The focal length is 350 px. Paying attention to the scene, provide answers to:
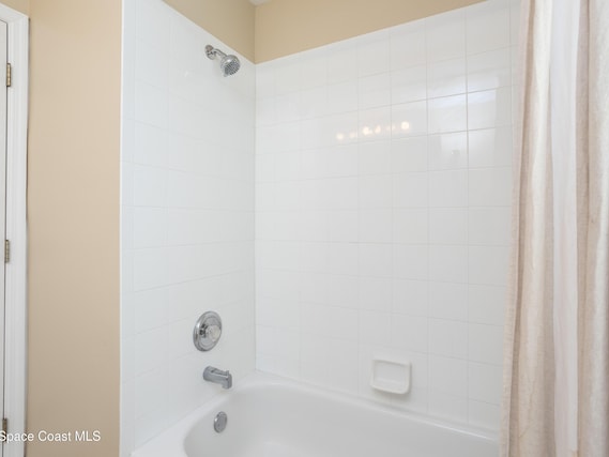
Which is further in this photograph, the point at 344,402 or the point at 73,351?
the point at 344,402

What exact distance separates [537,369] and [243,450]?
1478 mm

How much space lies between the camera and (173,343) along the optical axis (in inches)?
56.7

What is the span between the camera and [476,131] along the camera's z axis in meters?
1.45

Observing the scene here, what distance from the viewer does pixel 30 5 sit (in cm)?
145

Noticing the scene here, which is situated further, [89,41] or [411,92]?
[411,92]

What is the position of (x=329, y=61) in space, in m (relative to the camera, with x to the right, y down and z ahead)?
(0.12, -0.84, 1.76)

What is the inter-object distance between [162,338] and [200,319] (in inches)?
8.6

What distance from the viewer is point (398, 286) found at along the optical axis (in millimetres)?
1610

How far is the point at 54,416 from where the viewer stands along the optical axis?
4.52 feet

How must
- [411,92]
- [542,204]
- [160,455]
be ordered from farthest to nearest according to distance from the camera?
[411,92] > [160,455] > [542,204]

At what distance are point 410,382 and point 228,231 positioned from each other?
1.11 metres

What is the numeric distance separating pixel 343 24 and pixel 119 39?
103 centimetres

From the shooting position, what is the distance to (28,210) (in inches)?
57.5

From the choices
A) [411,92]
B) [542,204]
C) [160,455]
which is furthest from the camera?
[411,92]

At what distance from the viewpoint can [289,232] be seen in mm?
1866

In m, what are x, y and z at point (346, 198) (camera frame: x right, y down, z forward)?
(0.20, -0.15, 1.72)

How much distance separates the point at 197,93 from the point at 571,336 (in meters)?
1.56

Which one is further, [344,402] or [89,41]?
[344,402]

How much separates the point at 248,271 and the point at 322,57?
3.88 ft

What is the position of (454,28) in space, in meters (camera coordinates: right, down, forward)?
(0.64, -0.85, 1.50)

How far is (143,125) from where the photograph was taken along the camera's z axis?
4.31 feet

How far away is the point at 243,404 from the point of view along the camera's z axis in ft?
5.72
